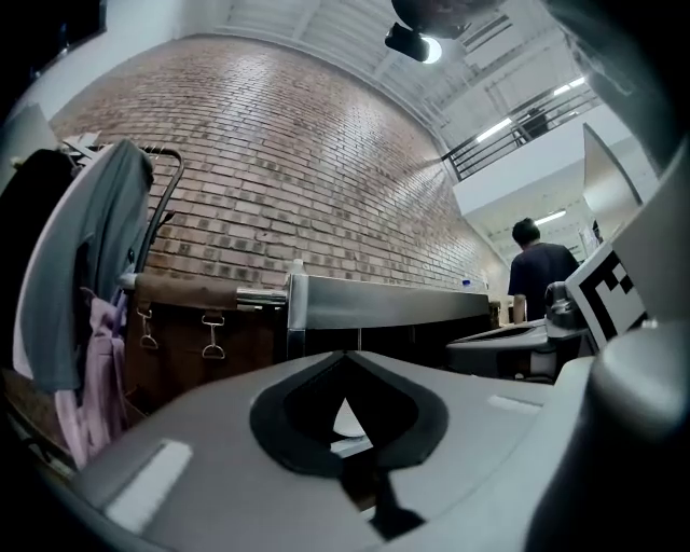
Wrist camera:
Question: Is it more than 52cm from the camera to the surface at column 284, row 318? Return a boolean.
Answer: False

